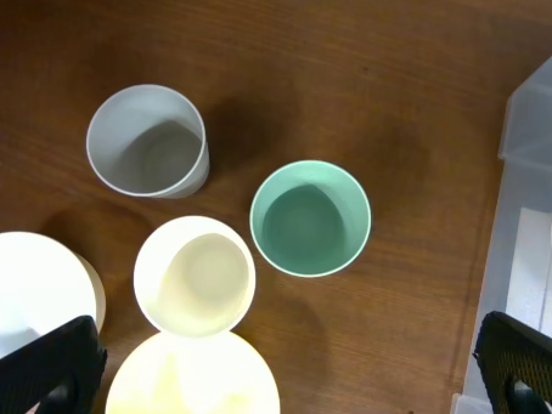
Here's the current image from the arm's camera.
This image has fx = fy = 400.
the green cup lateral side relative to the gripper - Right.
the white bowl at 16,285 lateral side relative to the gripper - Left.
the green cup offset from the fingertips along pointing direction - 227 millimetres.
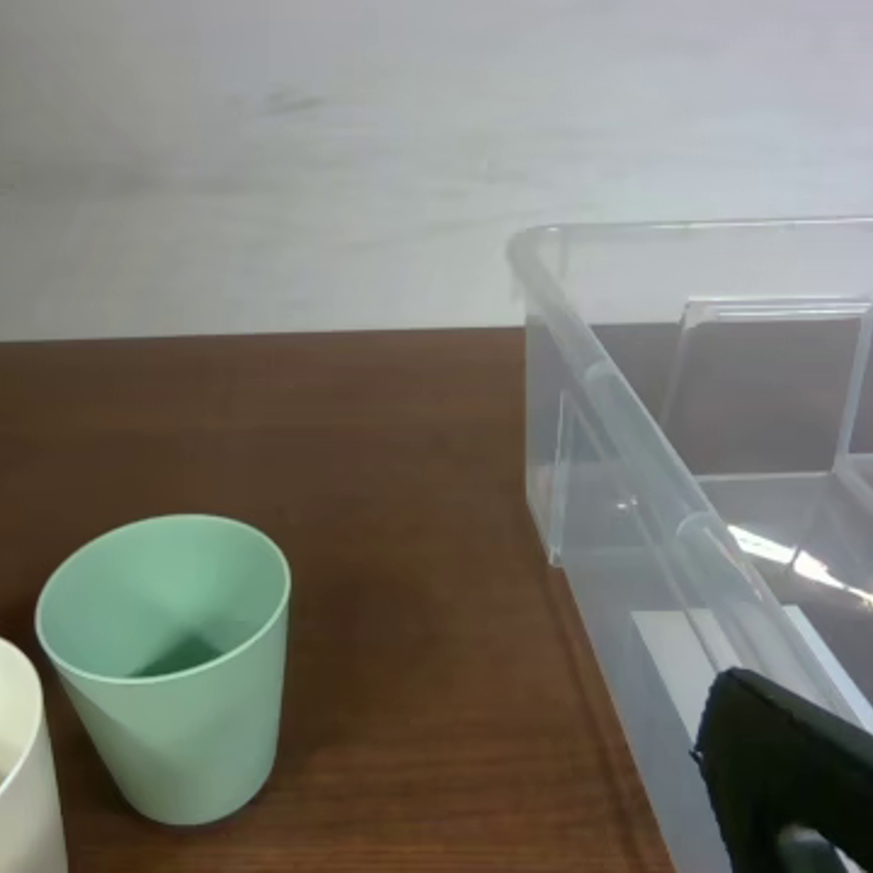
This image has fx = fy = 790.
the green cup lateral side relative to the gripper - Left.
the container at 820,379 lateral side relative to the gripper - Right.
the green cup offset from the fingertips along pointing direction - 162 millimetres.
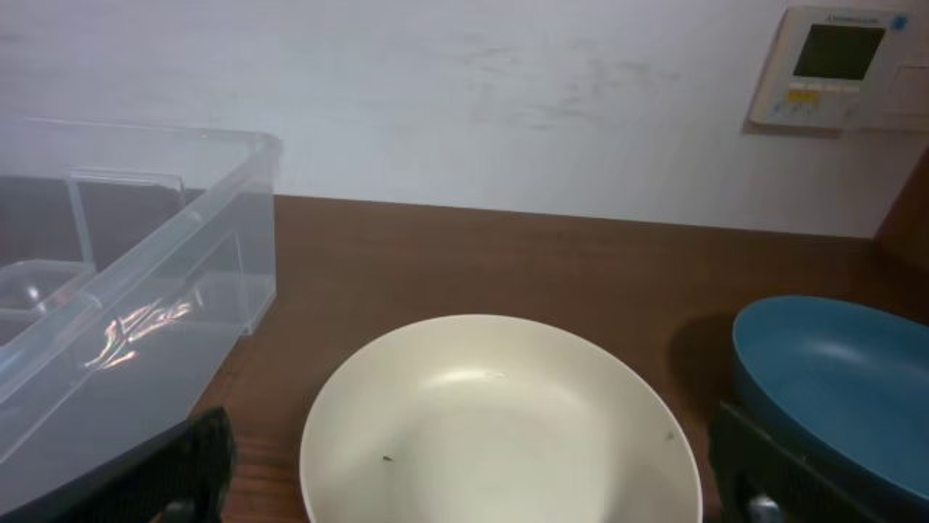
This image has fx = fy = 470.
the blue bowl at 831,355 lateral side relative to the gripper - Right.
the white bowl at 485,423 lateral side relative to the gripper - Right.
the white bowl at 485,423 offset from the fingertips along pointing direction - 164 millimetres.
